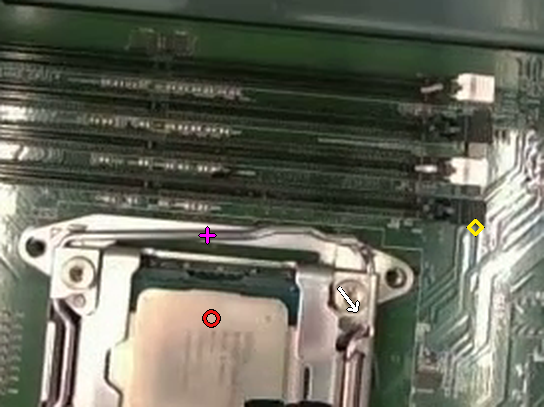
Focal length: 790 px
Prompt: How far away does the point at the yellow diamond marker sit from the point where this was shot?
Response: It's 8.4 in away.

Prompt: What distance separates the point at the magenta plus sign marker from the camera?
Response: Looks like 8.0 in.

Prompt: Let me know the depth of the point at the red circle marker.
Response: 7.9 in from the camera.

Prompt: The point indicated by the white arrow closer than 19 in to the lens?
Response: yes

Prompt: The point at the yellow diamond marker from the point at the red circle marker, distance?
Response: Around 2.9 in.

